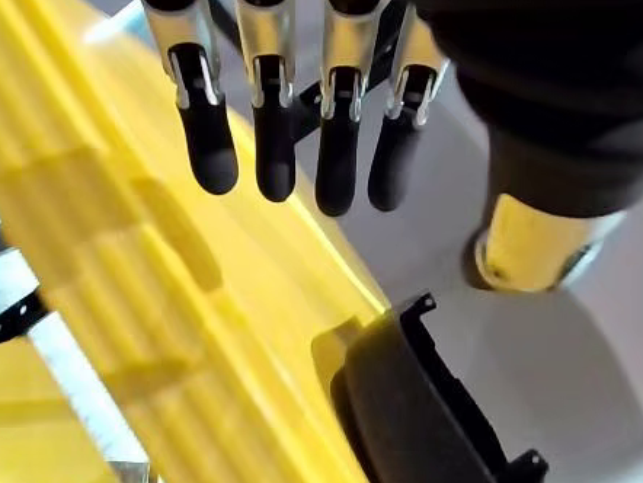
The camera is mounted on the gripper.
[request] Compute the depth of the spot at [630, 467] in camera coordinates. [cm] Number only.
[reply] 79.5
[request] In this picture, how far from the camera is the spot at [445, 422]? [cm] Number only.
[reply] 15.5
[request] Work out whether the spot at [178, 374] or the spot at [460, 457] is the more distant one.
[reply] spot at [460, 457]
